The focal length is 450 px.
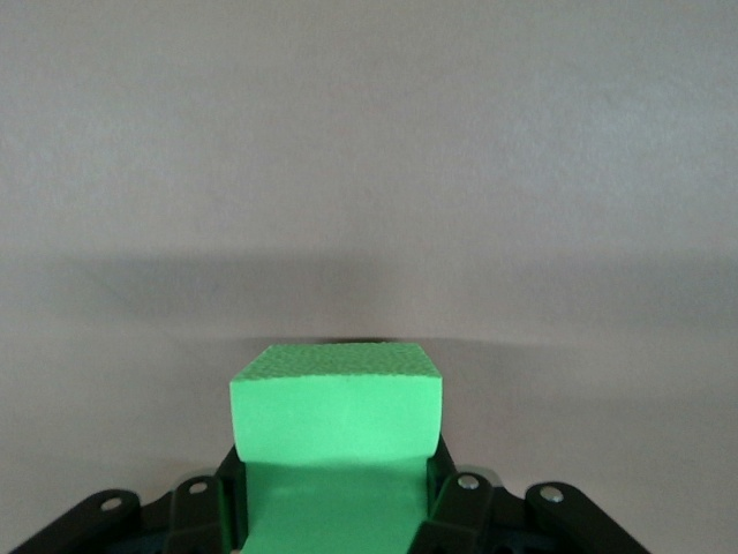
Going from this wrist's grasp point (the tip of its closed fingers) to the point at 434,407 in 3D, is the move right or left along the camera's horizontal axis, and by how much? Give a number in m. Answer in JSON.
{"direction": "right", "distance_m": 0.029}

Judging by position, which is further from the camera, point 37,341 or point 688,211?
point 37,341

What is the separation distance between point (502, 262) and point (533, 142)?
0.053m

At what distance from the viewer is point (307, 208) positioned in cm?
20.0

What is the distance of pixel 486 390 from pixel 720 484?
0.388ft

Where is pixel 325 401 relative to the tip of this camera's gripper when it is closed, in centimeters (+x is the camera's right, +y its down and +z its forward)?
(-0.2, -2.5, -3.6)

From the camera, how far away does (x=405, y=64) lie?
19.0 centimetres

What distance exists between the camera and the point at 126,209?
20.6 cm

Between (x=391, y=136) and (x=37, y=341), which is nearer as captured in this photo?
(x=391, y=136)

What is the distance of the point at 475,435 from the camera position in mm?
210

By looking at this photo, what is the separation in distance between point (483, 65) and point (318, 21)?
73mm

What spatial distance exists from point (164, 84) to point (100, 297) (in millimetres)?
104

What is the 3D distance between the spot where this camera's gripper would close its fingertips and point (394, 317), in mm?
62

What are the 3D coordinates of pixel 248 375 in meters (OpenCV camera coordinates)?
(-0.037, 0.029, 0.133)

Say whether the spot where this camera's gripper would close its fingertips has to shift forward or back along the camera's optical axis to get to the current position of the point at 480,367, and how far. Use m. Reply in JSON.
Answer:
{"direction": "forward", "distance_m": 0.042}

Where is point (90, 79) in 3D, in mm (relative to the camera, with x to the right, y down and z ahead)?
(-127, -90, 199)

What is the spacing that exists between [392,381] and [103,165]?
17.1cm

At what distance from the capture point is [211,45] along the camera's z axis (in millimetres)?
194

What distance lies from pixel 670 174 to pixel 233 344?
0.209m

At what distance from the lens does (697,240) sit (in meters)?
0.193

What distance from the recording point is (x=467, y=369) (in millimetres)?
206

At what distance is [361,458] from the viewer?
130 mm

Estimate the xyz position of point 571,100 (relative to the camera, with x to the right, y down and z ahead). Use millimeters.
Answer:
(85, -76, 188)

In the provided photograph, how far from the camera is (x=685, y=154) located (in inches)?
7.42
